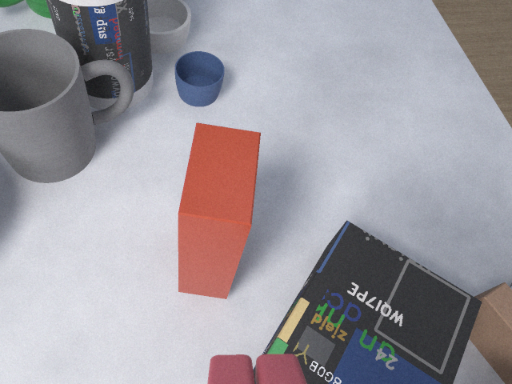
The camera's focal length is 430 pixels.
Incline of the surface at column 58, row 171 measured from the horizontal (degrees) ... 86°
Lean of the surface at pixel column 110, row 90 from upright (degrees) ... 0°
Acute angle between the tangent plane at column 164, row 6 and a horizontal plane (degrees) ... 83°
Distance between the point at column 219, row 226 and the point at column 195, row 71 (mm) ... 225 mm
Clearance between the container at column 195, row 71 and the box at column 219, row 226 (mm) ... 108 mm
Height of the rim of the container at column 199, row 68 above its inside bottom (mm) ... 25 mm
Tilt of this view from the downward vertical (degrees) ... 31°
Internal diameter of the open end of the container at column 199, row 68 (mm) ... 39 mm
